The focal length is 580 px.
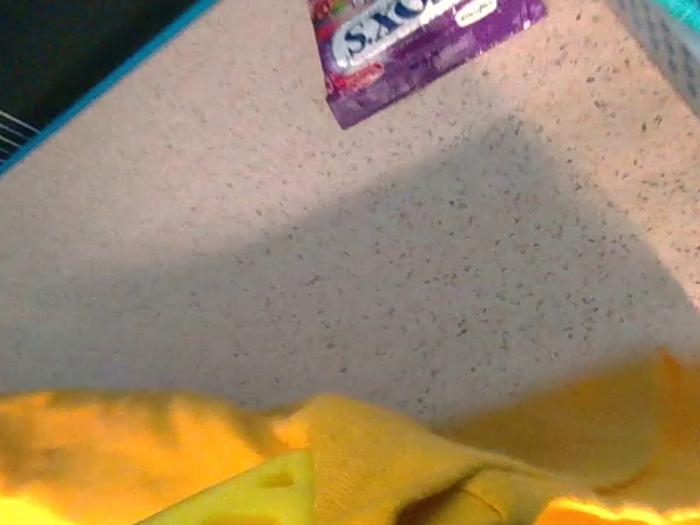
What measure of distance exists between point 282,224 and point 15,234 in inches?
14.30

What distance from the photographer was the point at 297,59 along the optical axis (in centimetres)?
42.5

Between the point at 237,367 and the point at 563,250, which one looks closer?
the point at 563,250

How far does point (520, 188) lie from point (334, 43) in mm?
154

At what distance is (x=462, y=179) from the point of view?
0.327 m

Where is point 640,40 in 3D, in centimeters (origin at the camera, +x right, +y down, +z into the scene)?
(14.2, -10.9, 29.1)

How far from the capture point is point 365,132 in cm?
37.3

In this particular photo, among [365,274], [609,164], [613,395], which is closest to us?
[613,395]

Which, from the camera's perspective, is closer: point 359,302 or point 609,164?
point 609,164

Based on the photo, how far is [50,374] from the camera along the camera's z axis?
0.487m

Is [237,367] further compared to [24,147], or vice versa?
[24,147]

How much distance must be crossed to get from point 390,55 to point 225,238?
0.557ft

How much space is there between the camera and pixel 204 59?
48.5cm

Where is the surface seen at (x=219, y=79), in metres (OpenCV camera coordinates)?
(-0.107, -0.150, 0.469)

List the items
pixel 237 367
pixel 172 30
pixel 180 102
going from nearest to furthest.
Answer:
pixel 237 367 < pixel 180 102 < pixel 172 30

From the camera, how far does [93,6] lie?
517 millimetres

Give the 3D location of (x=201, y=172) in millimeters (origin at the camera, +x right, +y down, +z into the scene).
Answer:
(-117, -71, 449)

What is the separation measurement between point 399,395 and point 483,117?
16.2 cm

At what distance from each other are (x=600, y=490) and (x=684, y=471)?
0.032m

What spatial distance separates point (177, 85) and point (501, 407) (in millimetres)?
382

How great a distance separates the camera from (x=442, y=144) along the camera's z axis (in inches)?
13.40

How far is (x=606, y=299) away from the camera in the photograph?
0.272 m

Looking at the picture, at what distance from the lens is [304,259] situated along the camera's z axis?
37.1cm
